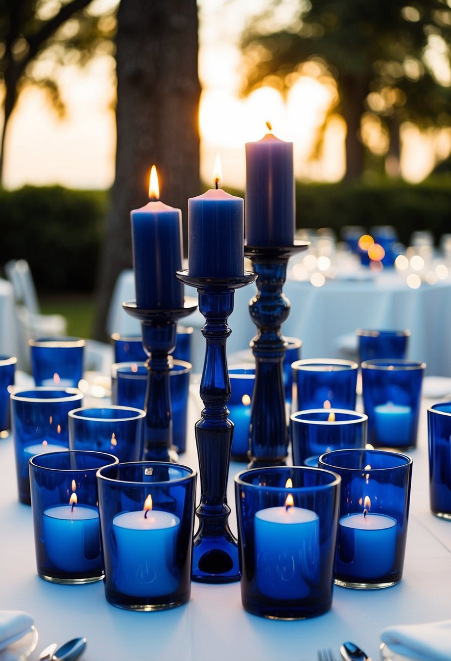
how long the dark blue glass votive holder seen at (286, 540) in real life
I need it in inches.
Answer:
4.2 in
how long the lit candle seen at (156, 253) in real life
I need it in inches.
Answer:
5.3 in
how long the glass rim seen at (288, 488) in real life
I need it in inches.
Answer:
3.0 in
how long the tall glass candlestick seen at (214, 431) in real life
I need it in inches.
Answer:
9.4 in
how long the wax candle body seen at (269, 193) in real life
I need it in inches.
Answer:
4.2 in
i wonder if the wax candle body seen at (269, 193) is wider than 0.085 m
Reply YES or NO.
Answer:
NO
